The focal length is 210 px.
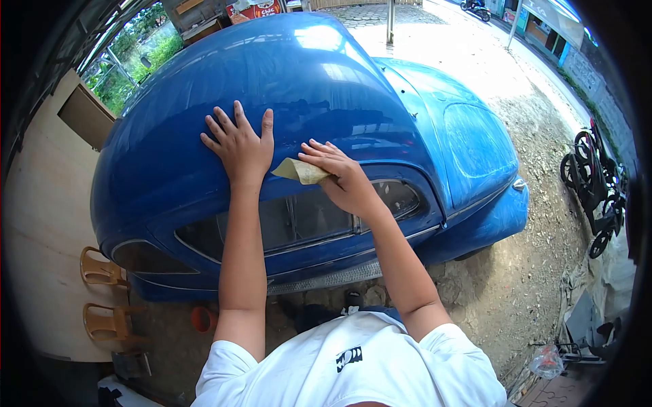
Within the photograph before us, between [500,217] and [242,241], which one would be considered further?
[500,217]

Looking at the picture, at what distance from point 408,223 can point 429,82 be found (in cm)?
82.0

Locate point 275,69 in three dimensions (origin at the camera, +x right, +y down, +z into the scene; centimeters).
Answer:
(-10.8, -31.5, 37.4)

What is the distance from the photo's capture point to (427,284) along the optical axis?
35.5 cm

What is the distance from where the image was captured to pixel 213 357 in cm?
22.7

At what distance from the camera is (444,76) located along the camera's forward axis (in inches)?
37.80

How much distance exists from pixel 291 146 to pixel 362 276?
1.12 meters

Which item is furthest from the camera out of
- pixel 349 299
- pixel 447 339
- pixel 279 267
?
pixel 349 299

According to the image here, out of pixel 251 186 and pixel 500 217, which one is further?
pixel 500 217

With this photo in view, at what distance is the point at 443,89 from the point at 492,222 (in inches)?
30.25

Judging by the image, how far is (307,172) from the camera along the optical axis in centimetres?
31.5

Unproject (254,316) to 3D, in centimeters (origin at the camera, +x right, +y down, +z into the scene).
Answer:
(-12.5, 19.0, 32.8)

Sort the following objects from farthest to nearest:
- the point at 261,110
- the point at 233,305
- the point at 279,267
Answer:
the point at 279,267
the point at 261,110
the point at 233,305

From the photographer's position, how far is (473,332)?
1.11 m

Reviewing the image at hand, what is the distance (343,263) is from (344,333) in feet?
1.54

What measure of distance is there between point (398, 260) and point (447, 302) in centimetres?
135.3

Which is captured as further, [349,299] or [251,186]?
[349,299]

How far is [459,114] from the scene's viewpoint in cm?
80.1

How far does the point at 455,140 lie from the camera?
2.474 feet

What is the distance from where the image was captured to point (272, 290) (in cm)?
132.9

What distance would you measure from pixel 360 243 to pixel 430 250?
0.75 m

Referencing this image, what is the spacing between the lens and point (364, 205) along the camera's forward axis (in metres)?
0.34

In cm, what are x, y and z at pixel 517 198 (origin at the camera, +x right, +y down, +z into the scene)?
(114.5, -8.1, 82.9)
